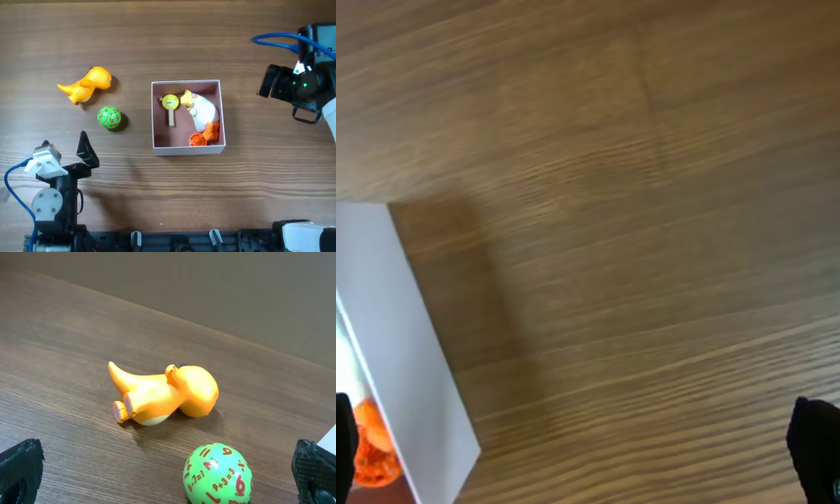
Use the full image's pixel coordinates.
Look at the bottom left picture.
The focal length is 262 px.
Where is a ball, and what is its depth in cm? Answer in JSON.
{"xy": [215, 473], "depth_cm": 22.6}
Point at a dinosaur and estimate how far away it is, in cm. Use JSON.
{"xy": [165, 395], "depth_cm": 29.9}
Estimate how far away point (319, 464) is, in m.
0.079
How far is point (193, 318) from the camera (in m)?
0.631
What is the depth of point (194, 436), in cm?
33.5
